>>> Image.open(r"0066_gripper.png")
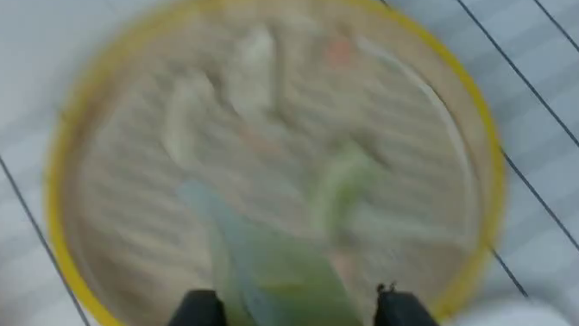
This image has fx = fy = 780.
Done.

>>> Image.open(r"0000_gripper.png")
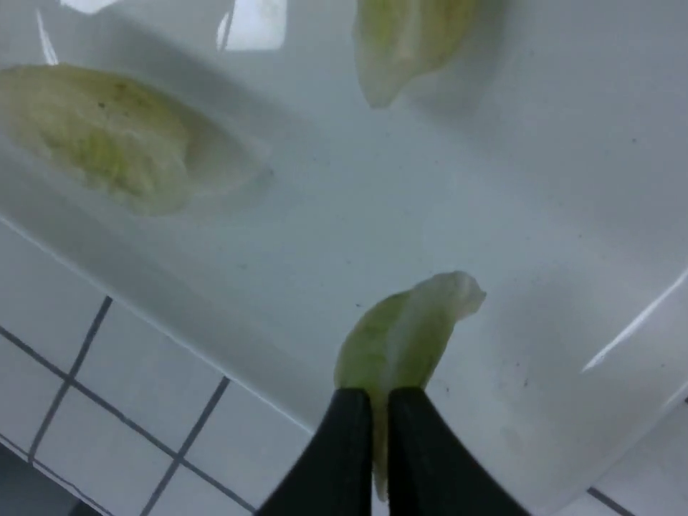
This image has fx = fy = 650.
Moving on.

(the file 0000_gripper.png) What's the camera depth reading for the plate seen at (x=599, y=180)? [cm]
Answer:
It's about 15.8 centimetres away.
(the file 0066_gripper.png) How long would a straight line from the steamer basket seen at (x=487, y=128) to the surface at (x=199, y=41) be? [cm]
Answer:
Straight line: 17.5 centimetres.
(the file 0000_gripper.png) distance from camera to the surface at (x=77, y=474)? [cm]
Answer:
I'd say 24.7 centimetres.
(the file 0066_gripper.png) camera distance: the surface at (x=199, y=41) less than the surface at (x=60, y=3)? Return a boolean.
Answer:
False
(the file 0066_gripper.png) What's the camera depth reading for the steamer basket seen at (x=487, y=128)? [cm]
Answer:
Somewhere near 44.9 centimetres.
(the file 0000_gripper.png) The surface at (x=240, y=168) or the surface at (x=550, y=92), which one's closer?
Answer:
It's the surface at (x=550, y=92).
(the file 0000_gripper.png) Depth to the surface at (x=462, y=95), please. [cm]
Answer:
Roughly 16.3 centimetres.
